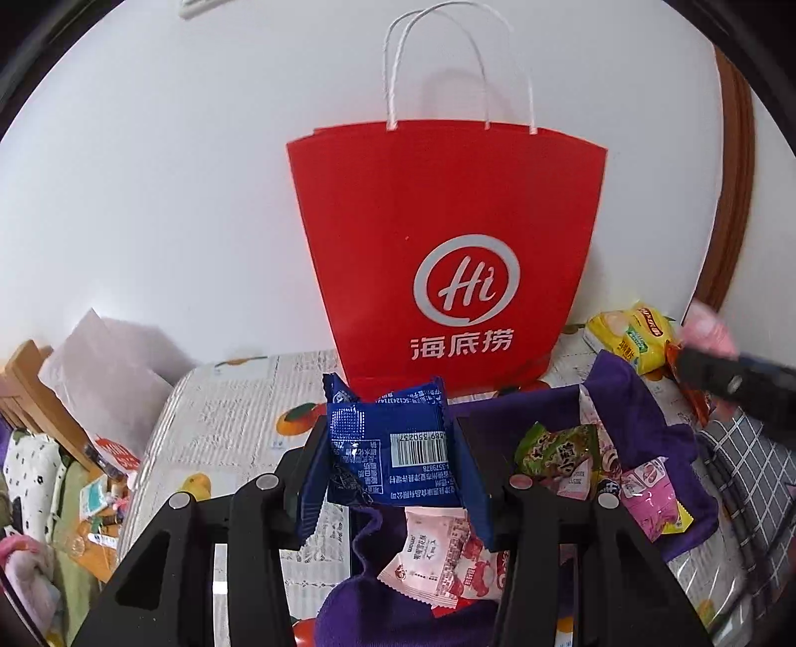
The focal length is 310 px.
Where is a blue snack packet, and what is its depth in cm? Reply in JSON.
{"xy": [388, 443], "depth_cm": 10.2}
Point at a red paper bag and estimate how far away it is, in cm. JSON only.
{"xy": [448, 237], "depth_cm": 19.7}
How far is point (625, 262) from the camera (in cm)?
35.8
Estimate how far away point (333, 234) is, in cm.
19.2
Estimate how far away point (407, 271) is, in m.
0.216
